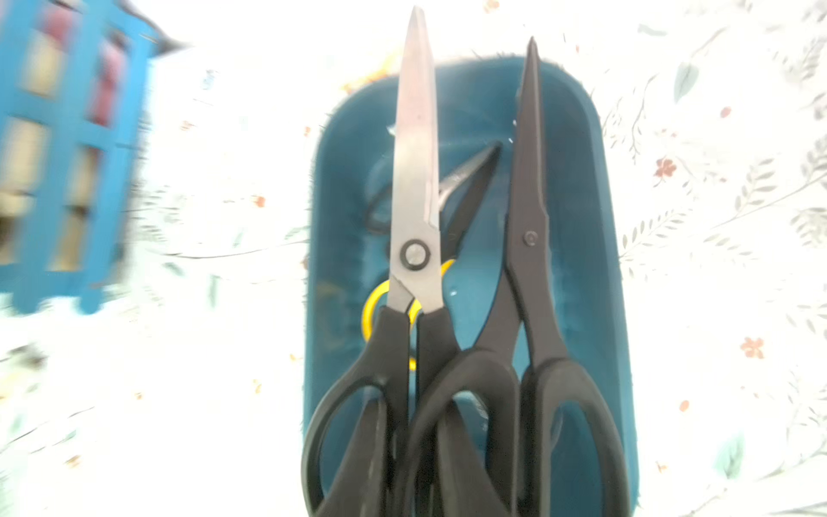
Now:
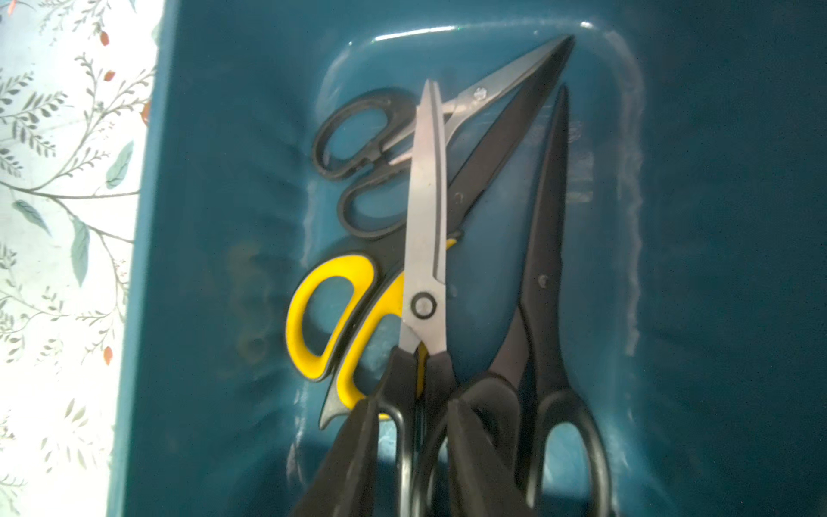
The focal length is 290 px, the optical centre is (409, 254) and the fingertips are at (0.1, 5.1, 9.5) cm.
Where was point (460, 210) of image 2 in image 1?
[453, 243]
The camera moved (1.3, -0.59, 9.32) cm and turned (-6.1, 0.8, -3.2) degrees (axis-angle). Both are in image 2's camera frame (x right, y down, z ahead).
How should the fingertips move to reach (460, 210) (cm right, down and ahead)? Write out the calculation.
Same point in image 1: (453, 243)
Lens distortion: small, but non-square pixels can throw off triangulation
Estimated depth ≈ 12.3 cm
Right of the camera = (x − centre x) × depth / focal length = (460 − 409) × 12.3 / 290 = 2.2 cm
Down from the camera = (y − centre y) × depth / focal length = (210 − 254) × 12.3 / 290 = -1.9 cm
Offset = (right, down, depth) − fingertips = (2.2, -1.9, 12.3) − (0.1, 5.1, 9.5) = (2.1, -7.0, 2.8) cm
Would the fingertips close on that exact spot? no
